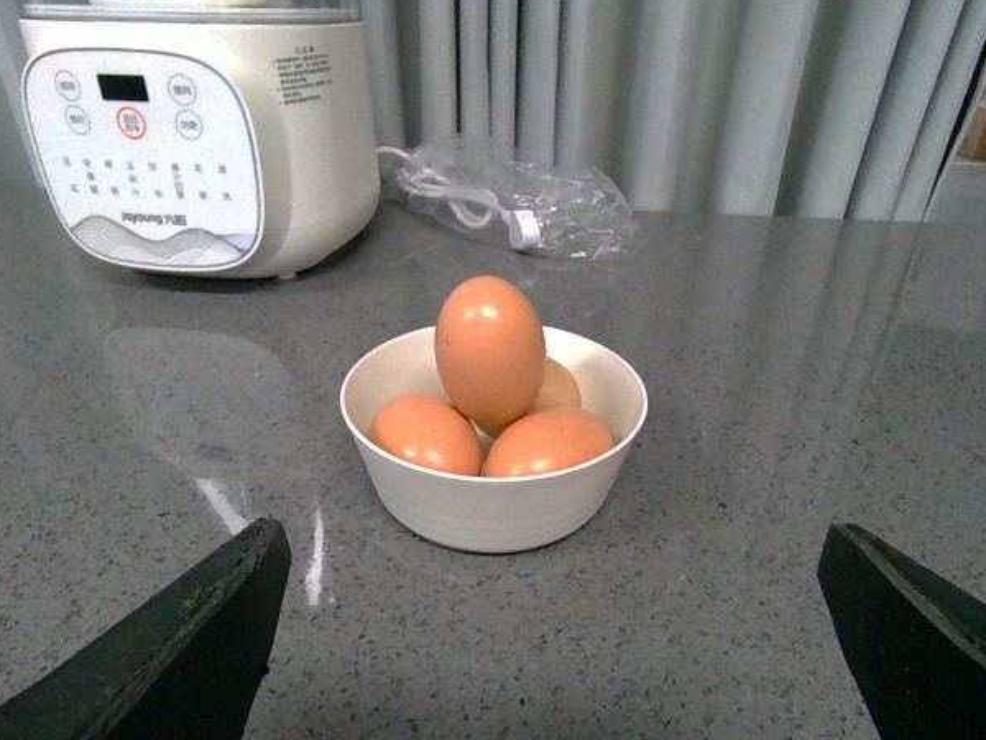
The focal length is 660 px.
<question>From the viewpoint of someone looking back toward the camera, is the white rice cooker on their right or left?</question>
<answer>Right.</answer>
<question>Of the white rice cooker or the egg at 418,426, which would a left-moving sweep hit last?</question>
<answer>The white rice cooker.</answer>
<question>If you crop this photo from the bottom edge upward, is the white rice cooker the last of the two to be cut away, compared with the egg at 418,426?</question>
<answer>Yes.</answer>
